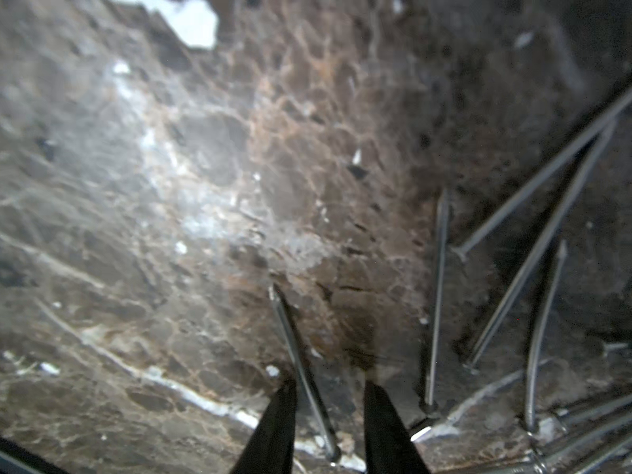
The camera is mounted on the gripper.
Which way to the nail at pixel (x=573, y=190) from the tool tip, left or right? It's right for the nail at pixel (x=573, y=190).
